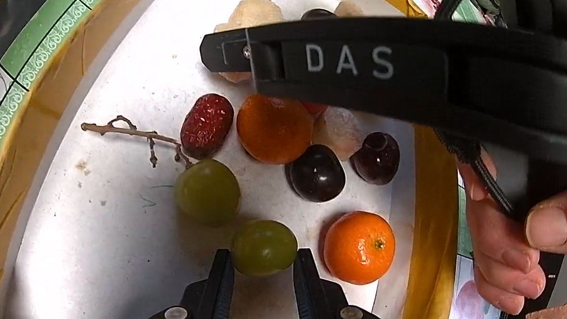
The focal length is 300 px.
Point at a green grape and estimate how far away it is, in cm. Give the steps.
Position in the image: (206, 192)
Opposite edges: (180, 175), (238, 208)
Size in the image = sqrt((238 - 180)^2 + (208 - 175)^2) = 67 px
Real size ≈ 2.6 cm
Depth = focal length * real size / size in the image = 300 * 2.6 / 67 = 11.6 cm
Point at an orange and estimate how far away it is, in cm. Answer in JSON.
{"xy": [358, 253], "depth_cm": 12.4}
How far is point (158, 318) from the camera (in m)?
0.074
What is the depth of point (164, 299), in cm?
11.4
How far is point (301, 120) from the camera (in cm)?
12.8
